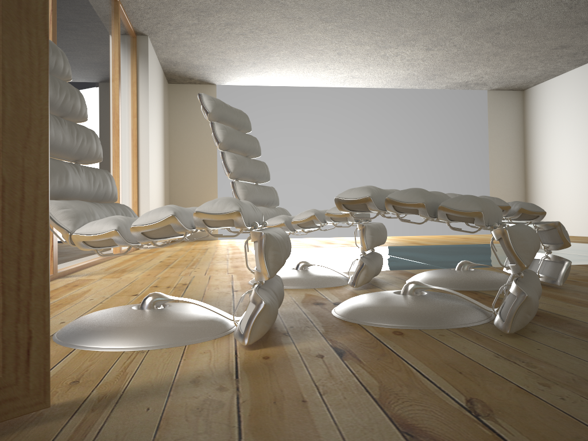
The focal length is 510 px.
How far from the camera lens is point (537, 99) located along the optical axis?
27.4 feet

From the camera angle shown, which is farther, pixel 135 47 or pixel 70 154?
pixel 135 47

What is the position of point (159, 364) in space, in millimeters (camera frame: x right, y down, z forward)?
(-312, 369, 1180)

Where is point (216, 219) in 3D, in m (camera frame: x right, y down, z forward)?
(-0.20, 0.04, 1.30)

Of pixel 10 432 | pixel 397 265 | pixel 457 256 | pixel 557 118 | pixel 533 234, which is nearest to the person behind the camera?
pixel 10 432

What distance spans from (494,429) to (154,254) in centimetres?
448

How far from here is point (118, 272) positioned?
10.7 feet

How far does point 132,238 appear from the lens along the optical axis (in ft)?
4.59

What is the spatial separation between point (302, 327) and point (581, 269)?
2238 millimetres

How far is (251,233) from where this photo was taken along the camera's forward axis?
4.38 feet

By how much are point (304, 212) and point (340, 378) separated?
1383mm

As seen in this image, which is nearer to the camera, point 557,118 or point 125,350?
point 125,350

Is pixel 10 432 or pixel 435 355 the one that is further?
pixel 435 355

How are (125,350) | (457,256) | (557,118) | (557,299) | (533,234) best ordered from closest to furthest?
(125,350)
(533,234)
(557,299)
(457,256)
(557,118)

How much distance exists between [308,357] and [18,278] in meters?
0.67

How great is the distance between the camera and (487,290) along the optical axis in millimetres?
2246

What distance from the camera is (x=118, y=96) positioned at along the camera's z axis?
481 cm

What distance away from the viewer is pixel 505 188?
28.4ft

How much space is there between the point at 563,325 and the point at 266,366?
37.4 inches

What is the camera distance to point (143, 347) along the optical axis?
132 centimetres

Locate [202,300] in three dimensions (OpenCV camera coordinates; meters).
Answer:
(-0.38, 0.39, 2.10)

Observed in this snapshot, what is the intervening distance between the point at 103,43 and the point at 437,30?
143 inches

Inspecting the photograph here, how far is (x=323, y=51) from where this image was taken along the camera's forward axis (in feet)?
21.3
